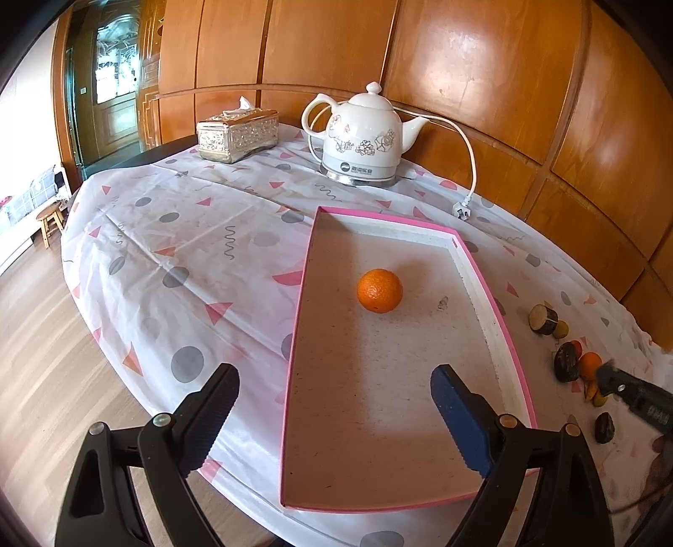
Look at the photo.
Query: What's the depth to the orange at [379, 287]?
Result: The orange at [379, 287] is at a depth of 0.210 metres.
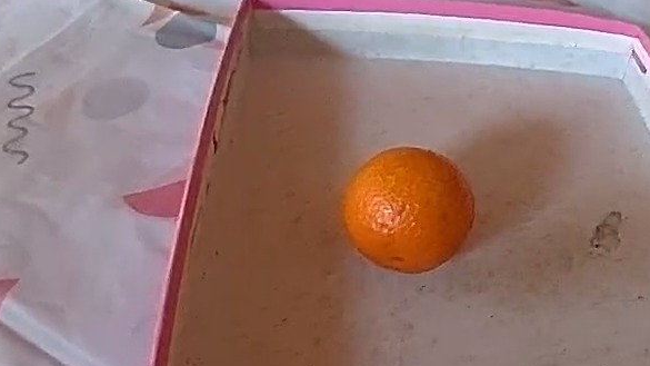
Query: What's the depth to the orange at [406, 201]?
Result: The orange at [406, 201] is at a depth of 0.197 metres.
